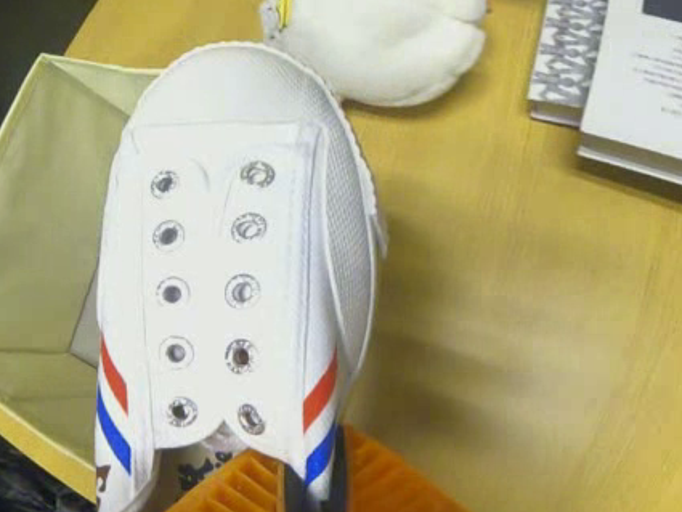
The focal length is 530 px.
**Question:** How far back from the lens is the white canvas shoe near (233, 268)? Round it.
**Answer:** ~12 centimetres

**Question:** Tell me which of the point at (199, 284) and the cream fabric storage box near (15, 252) sits nearer to the lens.
**Answer:** The point at (199, 284)

**Question:** What's the camera depth reading for the tan wooden table near (637, 397)? Round it.
**Answer:** ~33 centimetres

**Question:** In this picture, how far from the camera is the point at (681, 463)? Round it.
**Answer:** ~30 centimetres

**Question:** Need depth of the point at (108, 487) from the camera. Round it.
**Answer:** ~12 centimetres

**Question:** How far away does the point at (61, 65) sit from the point where this was shot? Round it.
**Answer:** ~34 centimetres

**Question:** Tell me the depth offset from the point at (246, 92) to the point at (32, 390). Round it.
**Answer:** ~23 centimetres

**Question:** Need depth of the point at (243, 87) from the camera. Round it.
**Answer:** ~13 centimetres

